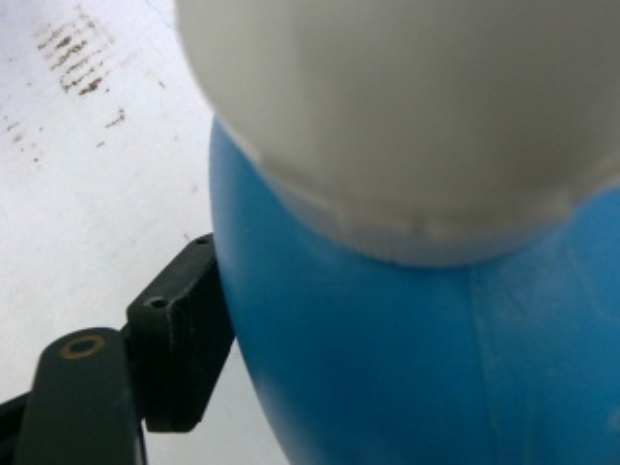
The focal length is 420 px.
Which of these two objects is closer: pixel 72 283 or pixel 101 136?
pixel 72 283

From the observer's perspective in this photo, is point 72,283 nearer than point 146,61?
Yes

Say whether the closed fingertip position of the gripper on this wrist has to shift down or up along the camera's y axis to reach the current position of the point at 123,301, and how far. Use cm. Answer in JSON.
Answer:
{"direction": "down", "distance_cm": 3.0}

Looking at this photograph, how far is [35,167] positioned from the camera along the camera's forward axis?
26.4 centimetres

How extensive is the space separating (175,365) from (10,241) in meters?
0.234

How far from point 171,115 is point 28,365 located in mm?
156

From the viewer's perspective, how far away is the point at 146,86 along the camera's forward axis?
10.57 inches

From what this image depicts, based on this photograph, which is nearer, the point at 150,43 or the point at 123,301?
the point at 123,301

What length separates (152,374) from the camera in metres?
0.072

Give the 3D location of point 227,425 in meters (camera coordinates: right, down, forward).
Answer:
(-0.038, 0.090, 0.199)

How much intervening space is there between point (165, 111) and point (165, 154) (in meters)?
0.029

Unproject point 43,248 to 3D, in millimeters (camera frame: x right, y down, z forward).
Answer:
(-149, 9, 246)

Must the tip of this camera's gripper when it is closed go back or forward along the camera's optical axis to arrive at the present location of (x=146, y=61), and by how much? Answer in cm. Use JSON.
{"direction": "forward", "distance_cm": 16.3}

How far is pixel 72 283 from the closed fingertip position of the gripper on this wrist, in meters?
0.192

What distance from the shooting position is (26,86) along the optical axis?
0.285m

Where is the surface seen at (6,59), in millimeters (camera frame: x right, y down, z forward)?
(-202, -116, 295)

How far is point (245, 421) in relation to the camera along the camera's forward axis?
19.8cm

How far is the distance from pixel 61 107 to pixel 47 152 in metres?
0.031

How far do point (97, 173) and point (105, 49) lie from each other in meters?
0.090

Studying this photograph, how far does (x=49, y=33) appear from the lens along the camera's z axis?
0.969 ft

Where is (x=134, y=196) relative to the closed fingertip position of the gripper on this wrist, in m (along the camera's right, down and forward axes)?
(-0.116, -0.027, 0.135)

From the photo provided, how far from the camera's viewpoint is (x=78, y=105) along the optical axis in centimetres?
27.3

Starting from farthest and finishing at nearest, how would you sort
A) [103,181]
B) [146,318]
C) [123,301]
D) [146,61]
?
[146,61], [103,181], [123,301], [146,318]

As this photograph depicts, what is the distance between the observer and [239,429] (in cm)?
19.8

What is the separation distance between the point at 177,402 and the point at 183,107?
0.220 metres

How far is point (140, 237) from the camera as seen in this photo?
9.36 inches

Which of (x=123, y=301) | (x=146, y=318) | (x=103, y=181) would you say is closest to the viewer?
(x=146, y=318)
